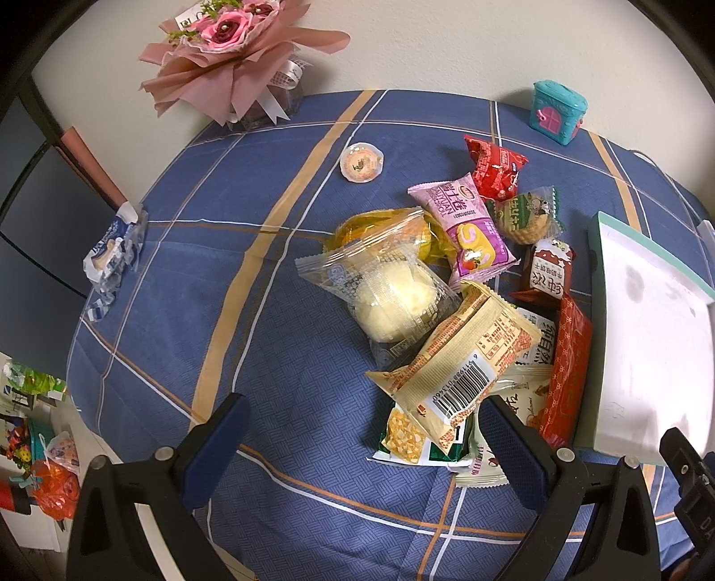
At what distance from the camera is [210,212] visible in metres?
0.312

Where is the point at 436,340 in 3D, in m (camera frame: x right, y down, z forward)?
(0.040, 0.015, 0.144)

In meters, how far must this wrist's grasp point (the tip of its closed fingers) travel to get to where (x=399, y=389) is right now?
0.024

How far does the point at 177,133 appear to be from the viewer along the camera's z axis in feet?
1.414

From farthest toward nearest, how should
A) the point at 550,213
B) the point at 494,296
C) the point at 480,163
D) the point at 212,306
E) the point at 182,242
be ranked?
the point at 182,242, the point at 212,306, the point at 480,163, the point at 550,213, the point at 494,296

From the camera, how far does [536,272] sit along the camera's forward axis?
18.4 cm

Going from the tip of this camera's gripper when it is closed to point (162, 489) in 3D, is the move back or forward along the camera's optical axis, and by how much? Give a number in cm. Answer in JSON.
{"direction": "back", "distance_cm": 8.5}

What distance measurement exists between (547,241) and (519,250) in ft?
0.099

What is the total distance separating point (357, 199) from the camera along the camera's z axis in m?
0.270

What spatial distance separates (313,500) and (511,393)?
15.9cm

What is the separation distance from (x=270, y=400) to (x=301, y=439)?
0.040 meters

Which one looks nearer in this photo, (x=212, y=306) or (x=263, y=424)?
(x=263, y=424)

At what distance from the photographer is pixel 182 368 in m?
0.227

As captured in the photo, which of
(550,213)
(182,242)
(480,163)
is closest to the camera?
(550,213)

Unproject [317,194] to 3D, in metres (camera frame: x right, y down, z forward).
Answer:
(-0.049, -0.132, 0.284)

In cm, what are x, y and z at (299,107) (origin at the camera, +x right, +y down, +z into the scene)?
(-11.7, -39.0, 40.4)

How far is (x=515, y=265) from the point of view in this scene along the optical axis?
0.698 ft

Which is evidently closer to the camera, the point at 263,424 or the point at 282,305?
the point at 263,424

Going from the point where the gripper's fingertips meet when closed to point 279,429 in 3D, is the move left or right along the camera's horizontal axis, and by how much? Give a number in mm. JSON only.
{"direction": "left", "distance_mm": 62}

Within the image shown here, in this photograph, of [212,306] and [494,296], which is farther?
[212,306]

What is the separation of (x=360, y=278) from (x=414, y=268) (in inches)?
1.36

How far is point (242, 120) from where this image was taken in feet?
1.226

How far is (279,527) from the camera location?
0.158 m

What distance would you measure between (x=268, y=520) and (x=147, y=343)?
9.15 inches

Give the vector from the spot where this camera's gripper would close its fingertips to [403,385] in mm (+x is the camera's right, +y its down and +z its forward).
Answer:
(23, 3, 11)

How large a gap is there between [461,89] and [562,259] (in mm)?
385

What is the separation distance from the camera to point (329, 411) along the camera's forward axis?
7.56 inches
